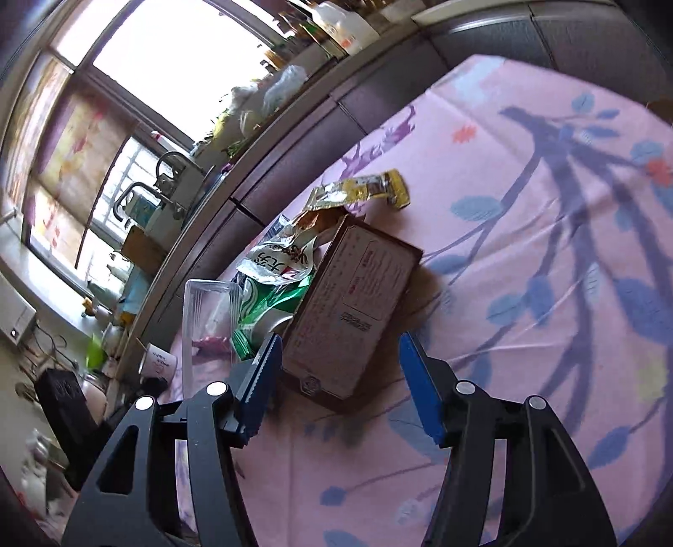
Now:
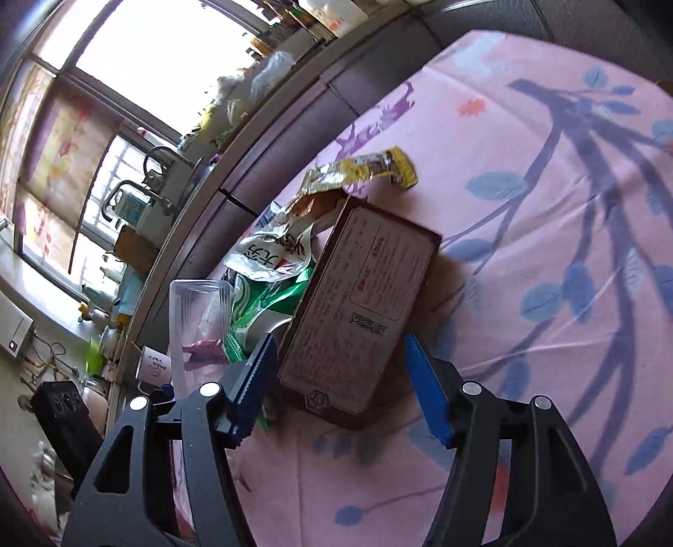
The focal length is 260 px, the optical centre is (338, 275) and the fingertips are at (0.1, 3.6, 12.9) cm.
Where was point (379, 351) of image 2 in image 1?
[364, 345]
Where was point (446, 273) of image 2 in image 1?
[425, 283]
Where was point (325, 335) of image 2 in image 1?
[320, 330]
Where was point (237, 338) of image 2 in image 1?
[244, 333]
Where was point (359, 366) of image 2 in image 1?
[347, 357]
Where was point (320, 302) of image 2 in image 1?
[317, 302]
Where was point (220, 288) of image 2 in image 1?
[229, 289]
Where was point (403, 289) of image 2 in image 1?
[387, 295]
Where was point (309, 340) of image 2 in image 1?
[306, 333]
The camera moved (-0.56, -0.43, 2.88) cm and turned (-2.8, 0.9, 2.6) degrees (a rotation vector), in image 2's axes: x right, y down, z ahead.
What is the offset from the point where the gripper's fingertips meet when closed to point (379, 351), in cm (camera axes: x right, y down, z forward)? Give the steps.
Same point in image 1: (364, 345)
Lens distortion: small
Corrected for the turn = (364, 345) rotated by (2.8, -0.9, -2.6) degrees = (362, 330)
Disparity in y = 330 - 351 = -21 px
Pixels from centre = 330 - 275 = 55 px
Depth = (focal length × move down - pixels from centre × move ahead) / disparity = (260 × (-0.43) - 55 × 2.88) / (-21) = (-111.8 - 158.4) / (-21) = -270.2 / (-21) = 12.9 cm
Right of the camera = (x - centre x) × depth / focal length = (379 - 338) × 12.9 / 260 = 2.0 cm
Down from the camera = (y - centre y) × depth / focal length = (351 - 275) × 12.9 / 260 = 3.8 cm
From the fingertips = (right, down, depth) - fingertips = (2.0, 3.8, 12.9) - (0.1, 3.6, 12.9) = (1.9, 0.2, 0.0) cm
Would closing now pinch that exact spot? maybe
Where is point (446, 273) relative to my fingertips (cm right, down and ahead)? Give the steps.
Same point in image 1: (425, 283)
Lens distortion: small
Corrected for the turn = (425, 283) rotated by (2.8, -0.9, -2.6) degrees = (420, 266)
Disparity in x = 420 - 446 = -26 px
Pixels from centre = 420 - 338 = 82 px
Depth = (focal length × move right - pixels from centre × move ahead) / disparity = (260 × (-0.56) - 82 × 2.88) / (-26) = (-145.6 - 236.16) / (-26) = -381.76 / (-26) = 14.7 cm
Right of the camera ≈ 6.5 cm
Down from the camera ≈ -0.1 cm
From the fingertips = (right, down, depth) - fingertips = (6.5, -0.1, 14.7) - (0.1, 3.6, 12.9) = (6.4, -3.7, 1.8) cm
Would closing now pinch that exact spot? no
